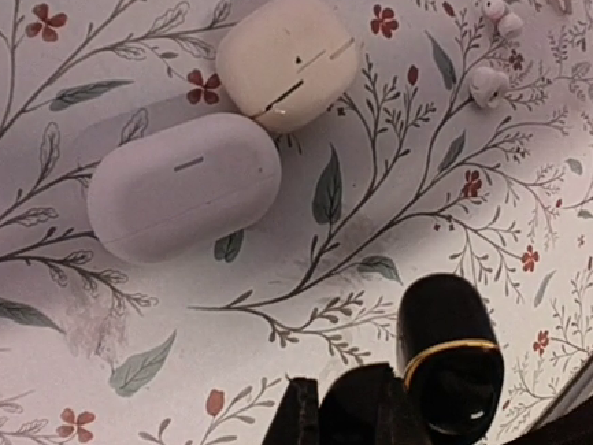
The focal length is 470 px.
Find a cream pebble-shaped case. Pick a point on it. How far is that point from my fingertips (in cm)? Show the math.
Where the fingertips would meet: pixel (347, 396), depth ≈ 9.4 cm
Cream pebble-shaped case: pixel (286, 62), depth ≈ 15.6 cm
Forward = object depth − fingertip depth = 15.6 − 9.4 = 6.2 cm
Right of the fingertips ≈ -2.0 cm
Down from the fingertips ≈ -8.5 cm
Straight-line distance = √(forward² + right² + down²) = √(6.2² + (-2.0)² + (-8.5)²) = 10.7 cm
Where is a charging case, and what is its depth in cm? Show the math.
Pixel: (199, 180)
Edges: (163, 130), (202, 240)
Size in the image = √((202 − 163)² + (240 − 130)²) = 117 px
Actual size ≈ 3.6 cm
Depth = focal length × actual size ÷ size in the image = 470 × 3.6 ÷ 117 = 14.5 cm
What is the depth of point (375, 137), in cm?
20.6
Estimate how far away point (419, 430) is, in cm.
6.8
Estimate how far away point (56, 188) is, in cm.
13.3
